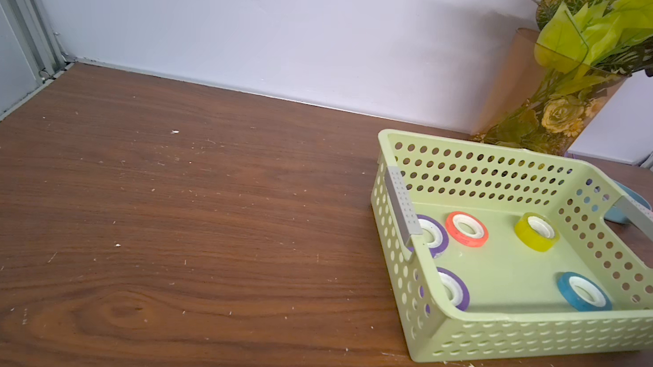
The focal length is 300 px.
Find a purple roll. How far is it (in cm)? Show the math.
Pixel: (430, 224)
Endpoints: (429, 216), (442, 253)
Size in pixels = √((442 − 429)² + (253 − 216)²) = 39 px
True size ≈ 4.4 cm
Depth = focal length × true size ÷ size in pixels = 300 × 4.4 ÷ 39 = 33.8 cm
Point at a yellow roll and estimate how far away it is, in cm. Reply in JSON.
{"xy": [536, 232], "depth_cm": 37.1}
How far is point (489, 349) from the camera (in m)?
0.234
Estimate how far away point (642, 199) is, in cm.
52.6
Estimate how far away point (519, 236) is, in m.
0.382
